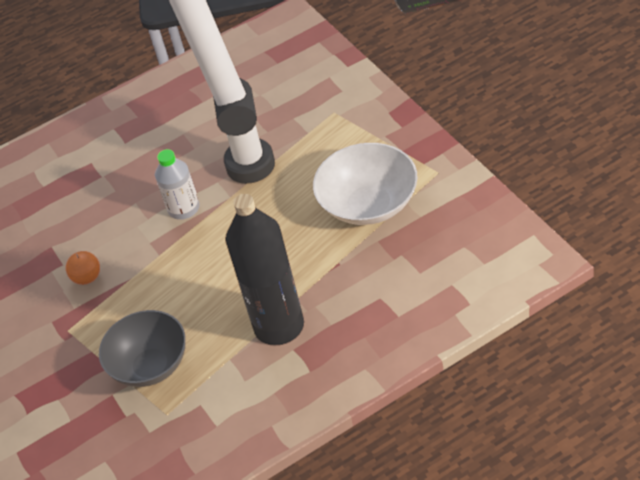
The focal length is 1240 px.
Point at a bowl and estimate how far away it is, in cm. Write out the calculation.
Pixel: (365, 183)
Opposite edges: (313, 184), (415, 184)
Size in pixels = 415 - 313 = 102 px
Physical size ≈ 18.2 cm
Distance = focal length * physical size / size in pixels = 1240 * 18.2 / 102 = 221.3 cm
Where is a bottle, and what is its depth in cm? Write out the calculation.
Pixel: (264, 274)
Opposite edges: (236, 277), (288, 261)
Size in pixels = sqrt((288 - 236)^2 + (277 - 261)^2) = 54 px
Physical size ≈ 8.5 cm
Distance = focal length * physical size / size in pixels = 1240 * 8.5 / 54 = 195.2 cm
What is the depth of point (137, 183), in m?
2.353
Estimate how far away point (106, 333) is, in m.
2.055
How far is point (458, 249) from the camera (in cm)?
213.3
